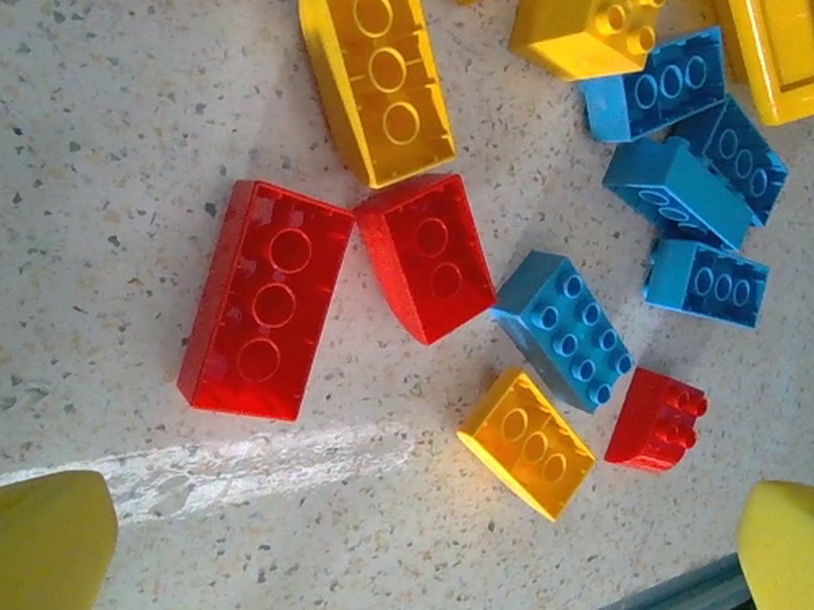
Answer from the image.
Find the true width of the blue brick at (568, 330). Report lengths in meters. 0.036
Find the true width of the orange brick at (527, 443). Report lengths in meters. 0.035
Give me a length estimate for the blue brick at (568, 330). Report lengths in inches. 2.6
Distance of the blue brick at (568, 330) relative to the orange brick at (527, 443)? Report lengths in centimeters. 4.6
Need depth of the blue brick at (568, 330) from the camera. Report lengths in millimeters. 246
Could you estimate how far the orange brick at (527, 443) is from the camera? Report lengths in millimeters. 241
